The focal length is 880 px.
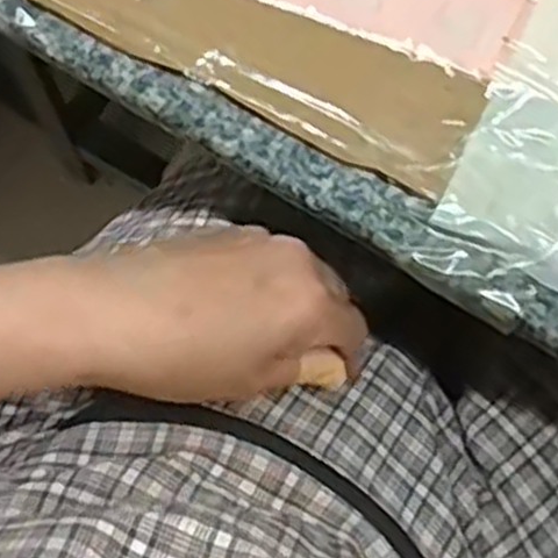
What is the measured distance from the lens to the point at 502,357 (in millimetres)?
450

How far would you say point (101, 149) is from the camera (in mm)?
1005

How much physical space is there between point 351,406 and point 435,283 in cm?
8.6

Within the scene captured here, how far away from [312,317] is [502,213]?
86mm

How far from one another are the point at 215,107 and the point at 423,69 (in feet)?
0.287

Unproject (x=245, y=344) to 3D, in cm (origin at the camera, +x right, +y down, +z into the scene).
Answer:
(-1.3, 2.4, 33.4)

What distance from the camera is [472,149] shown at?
1.182 ft

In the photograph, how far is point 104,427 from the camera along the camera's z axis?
0.369 meters

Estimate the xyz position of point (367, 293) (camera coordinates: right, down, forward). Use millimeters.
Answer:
(43, 6, 450)

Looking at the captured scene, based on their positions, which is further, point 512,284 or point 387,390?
point 387,390

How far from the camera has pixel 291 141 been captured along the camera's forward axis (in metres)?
0.364

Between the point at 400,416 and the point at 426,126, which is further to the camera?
the point at 400,416

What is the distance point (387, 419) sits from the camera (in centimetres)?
41.9

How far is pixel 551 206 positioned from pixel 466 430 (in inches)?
5.30

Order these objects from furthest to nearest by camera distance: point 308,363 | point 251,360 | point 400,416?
1. point 400,416
2. point 308,363
3. point 251,360

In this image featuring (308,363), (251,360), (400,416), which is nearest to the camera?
(251,360)

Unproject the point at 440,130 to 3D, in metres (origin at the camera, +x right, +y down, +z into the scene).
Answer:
(0.065, -0.060, 0.362)

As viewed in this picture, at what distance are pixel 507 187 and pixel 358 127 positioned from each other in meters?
0.062

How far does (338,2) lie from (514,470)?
0.227m

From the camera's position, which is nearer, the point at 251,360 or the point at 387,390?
the point at 251,360

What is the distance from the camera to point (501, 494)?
419mm

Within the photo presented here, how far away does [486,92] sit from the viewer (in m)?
0.364

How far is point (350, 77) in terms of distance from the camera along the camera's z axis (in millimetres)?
366
